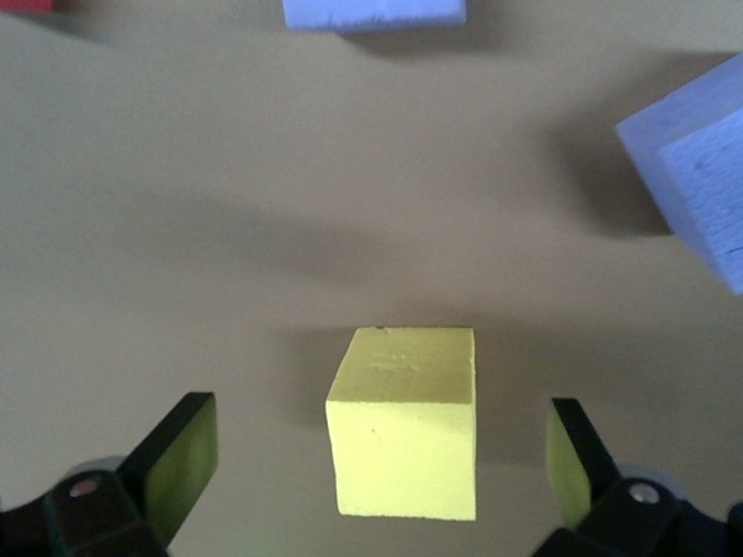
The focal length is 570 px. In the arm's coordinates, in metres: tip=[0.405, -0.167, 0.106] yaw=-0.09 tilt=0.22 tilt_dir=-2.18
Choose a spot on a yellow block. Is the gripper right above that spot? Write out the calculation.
Yellow block: pixel (401, 419)
Spot straight below the gripper: (422, 278)
Offset right in the picture ~ -0.003 m
Offset up in the picture ~ -0.035 m
Picture right, in the arm's axes = (cos(yaw), sin(yaw)) = (cos(-0.09), sin(-0.09)) = (0.996, -0.090)
Picture up, in the arm's axes = (-sin(yaw), cos(yaw)) = (0.090, 0.996)
Move = offset right * picture right + offset up * picture up = -0.003 * (0.996, -0.090) + (-0.035) * (0.090, 0.996) = (-0.006, -0.035) m
Goal = tip + move = (0.405, -0.167) + (-0.006, -0.035) = (0.399, -0.202) m
Length of the move = sqrt((-0.006)**2 + (-0.035)**2) = 0.036 m
Lined up (within 0.02 m)? 0.036 >= 0.02, so no
